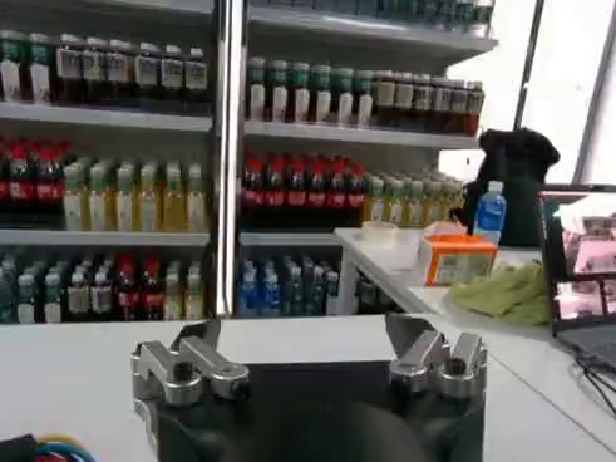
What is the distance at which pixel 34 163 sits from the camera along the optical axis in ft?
3.890

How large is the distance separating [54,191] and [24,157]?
0.407ft

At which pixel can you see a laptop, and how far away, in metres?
[611, 271], 0.717 metres

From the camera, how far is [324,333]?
0.610 metres

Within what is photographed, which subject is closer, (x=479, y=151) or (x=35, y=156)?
(x=35, y=156)

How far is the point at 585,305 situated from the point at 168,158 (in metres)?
1.391

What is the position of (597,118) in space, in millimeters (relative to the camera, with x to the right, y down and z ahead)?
(1560, -603, 2270)

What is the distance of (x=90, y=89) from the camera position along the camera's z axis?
1199 mm

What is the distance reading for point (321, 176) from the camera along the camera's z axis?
140.3 centimetres

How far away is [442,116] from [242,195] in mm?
765

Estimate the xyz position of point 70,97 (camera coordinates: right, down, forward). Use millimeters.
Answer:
(-693, -390, 1192)

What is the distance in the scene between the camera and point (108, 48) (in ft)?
3.900

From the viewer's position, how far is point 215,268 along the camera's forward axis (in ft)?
4.135

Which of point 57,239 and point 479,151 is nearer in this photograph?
point 57,239

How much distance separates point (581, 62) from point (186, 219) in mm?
2198

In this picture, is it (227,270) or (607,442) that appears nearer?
(607,442)

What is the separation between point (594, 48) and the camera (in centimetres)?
220.7

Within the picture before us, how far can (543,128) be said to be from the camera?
2.241m
